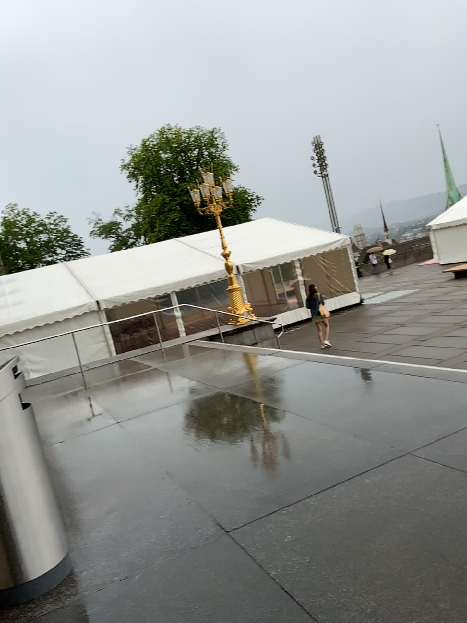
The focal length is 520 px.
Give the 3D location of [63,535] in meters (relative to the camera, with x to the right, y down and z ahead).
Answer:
(-1.08, 1.42, 3.29)

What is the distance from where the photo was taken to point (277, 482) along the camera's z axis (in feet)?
11.6

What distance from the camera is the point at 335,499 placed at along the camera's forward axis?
3117 mm

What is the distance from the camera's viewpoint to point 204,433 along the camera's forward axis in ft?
15.7

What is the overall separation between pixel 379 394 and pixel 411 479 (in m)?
1.87

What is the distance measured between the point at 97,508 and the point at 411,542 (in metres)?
2.20

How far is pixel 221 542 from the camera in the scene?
2922 mm

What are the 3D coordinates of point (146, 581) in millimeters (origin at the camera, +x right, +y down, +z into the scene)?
(-461, 1416, 2711)

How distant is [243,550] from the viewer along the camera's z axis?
9.16 feet

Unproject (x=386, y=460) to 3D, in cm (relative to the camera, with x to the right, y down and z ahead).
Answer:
(103, 101, 351)

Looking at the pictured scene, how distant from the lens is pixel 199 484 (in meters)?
3.76

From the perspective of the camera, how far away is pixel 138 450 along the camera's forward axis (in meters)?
4.72

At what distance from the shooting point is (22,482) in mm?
2758

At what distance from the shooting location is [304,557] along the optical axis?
2.60 meters
